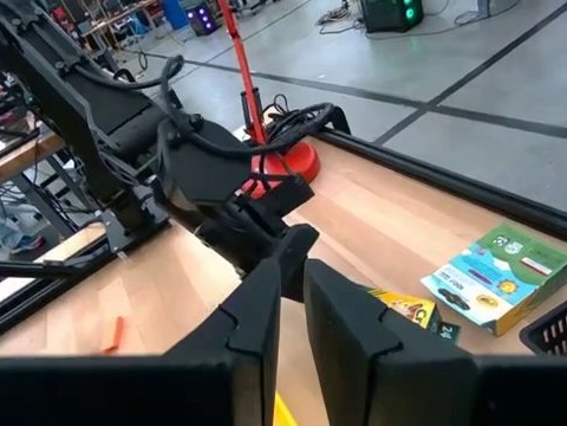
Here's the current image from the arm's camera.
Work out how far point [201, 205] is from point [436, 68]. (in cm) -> 273.4 cm.
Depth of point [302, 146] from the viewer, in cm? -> 67.8 cm.
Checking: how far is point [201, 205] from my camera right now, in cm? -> 32.5 cm.
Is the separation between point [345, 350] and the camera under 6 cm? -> No.
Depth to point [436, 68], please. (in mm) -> 2634 mm.
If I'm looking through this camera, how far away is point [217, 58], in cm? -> 495.1 cm.
